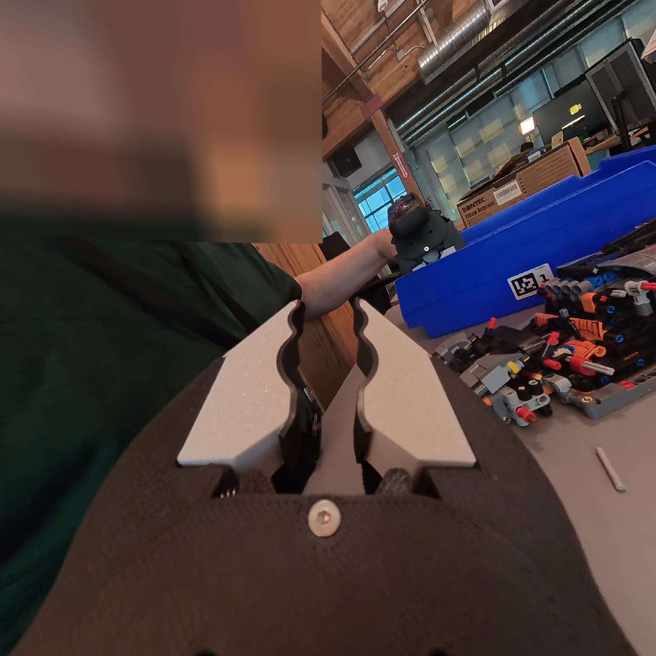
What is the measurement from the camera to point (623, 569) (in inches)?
4.14

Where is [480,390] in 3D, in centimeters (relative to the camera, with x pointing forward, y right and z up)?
(18.6, 10.3, -4.2)

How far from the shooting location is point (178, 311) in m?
0.27

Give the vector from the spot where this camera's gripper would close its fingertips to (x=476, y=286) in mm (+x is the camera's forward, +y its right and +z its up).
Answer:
(186, 182, 36)

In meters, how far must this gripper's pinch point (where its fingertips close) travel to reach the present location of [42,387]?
0.20

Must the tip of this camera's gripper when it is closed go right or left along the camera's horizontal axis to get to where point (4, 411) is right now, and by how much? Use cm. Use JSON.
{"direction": "left", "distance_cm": 19.4}

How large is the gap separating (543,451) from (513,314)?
0.724ft

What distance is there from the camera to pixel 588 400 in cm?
16.6

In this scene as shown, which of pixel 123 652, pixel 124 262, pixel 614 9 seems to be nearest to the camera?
pixel 123 652

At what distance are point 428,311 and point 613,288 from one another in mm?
197

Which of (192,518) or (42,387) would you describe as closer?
(192,518)

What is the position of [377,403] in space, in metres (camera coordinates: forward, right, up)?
(0.077, 0.014, -0.021)

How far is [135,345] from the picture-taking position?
0.770ft

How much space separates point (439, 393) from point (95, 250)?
0.951ft

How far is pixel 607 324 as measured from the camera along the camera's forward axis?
196 millimetres

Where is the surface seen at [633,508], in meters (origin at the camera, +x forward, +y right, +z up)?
(0.119, 0.133, -0.079)

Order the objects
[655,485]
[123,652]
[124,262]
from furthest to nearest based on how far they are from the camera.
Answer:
[124,262] → [655,485] → [123,652]

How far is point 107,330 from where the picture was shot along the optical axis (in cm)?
22.4

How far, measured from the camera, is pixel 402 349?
9.7cm

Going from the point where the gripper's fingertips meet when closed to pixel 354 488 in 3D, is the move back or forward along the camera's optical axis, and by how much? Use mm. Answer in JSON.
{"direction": "forward", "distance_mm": 63}

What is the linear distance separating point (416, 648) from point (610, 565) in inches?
5.19

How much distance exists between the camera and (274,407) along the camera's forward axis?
0.247 feet

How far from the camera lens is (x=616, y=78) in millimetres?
1093

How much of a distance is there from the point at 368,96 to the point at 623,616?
572.4 cm

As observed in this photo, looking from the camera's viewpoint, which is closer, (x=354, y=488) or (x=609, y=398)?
(x=609, y=398)

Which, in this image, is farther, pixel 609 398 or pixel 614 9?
pixel 614 9

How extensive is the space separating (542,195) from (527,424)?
417mm
